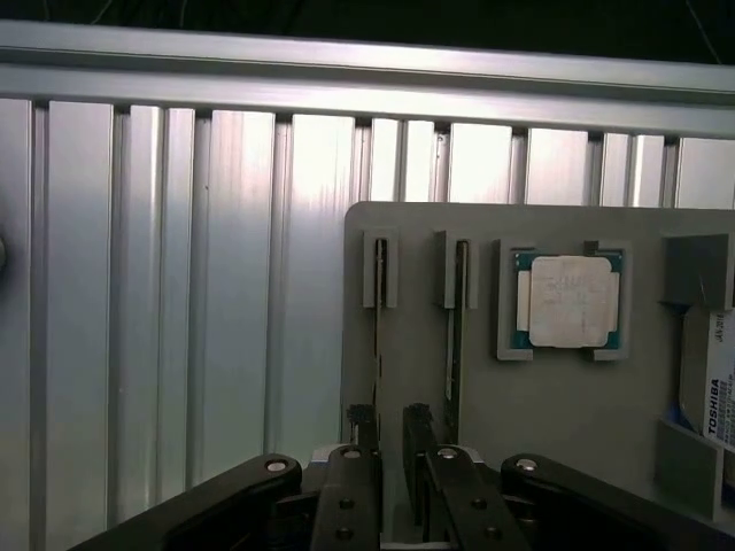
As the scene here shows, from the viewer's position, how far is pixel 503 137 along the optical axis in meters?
0.229

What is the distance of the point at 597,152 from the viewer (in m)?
0.232

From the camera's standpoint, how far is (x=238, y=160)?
0.226 meters

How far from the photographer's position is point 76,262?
0.740 feet

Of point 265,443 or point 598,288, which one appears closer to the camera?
point 598,288

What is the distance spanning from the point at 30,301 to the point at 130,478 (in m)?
0.104

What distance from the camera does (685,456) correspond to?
0.209 metres

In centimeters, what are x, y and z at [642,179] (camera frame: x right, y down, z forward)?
(14.2, -5.2, 23.1)

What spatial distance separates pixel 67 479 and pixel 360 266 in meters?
0.187

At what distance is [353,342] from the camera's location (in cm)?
22.5

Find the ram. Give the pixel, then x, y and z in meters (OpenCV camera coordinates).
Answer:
[378,311], at (0.005, 0.014, 0.201)

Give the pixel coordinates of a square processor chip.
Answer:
(569, 301)

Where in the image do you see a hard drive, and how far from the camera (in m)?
[714,396], 0.198 m

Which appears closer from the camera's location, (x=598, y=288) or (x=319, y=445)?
(x=598, y=288)

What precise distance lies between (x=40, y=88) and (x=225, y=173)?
0.099 metres

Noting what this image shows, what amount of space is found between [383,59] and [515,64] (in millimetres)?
67

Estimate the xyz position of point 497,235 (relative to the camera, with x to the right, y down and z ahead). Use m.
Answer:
(0.064, -0.022, 0.222)

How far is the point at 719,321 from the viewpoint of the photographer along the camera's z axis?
197 mm

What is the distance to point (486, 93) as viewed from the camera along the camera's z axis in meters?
0.228
